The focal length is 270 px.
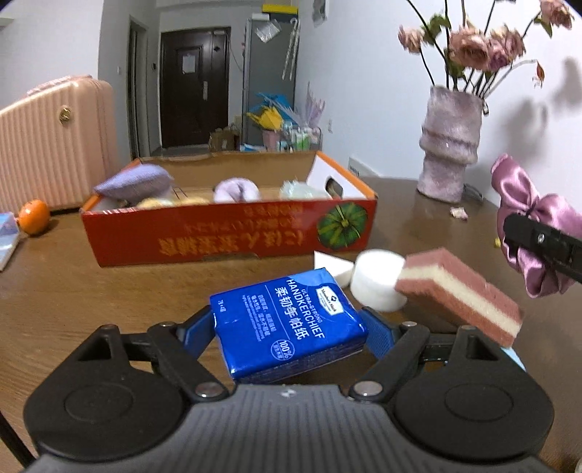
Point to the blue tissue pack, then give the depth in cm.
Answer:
(287, 324), 12.8 cm

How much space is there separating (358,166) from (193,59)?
394.1 cm

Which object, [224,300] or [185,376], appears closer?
[185,376]

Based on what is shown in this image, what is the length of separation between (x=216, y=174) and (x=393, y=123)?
2.978ft

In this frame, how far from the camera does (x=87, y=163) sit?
353 mm

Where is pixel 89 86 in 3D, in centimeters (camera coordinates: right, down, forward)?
(-33.5, -26.2, 30.4)

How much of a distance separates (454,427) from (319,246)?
0.272 meters

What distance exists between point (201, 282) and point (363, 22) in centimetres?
156.8

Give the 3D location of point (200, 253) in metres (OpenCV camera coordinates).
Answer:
(-0.096, 0.010, 0.281)

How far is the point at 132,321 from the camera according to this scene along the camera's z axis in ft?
0.679

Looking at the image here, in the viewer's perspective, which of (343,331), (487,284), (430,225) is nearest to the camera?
(343,331)

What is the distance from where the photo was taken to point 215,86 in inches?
153.77

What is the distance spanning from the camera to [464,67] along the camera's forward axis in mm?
343

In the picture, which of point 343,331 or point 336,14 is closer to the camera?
point 343,331

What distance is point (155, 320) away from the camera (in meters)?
0.212

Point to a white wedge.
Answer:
(331, 267)

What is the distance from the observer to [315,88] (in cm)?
200.9

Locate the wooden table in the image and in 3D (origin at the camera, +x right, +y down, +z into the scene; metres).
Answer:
(91,291), at (-0.210, 0.051, 0.229)

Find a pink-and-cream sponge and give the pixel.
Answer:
(462, 302)

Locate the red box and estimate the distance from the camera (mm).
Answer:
(226, 233), 275 mm

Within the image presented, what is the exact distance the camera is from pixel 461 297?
0.497 ft

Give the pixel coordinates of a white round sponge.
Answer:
(377,282)

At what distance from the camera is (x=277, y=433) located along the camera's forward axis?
4.5cm
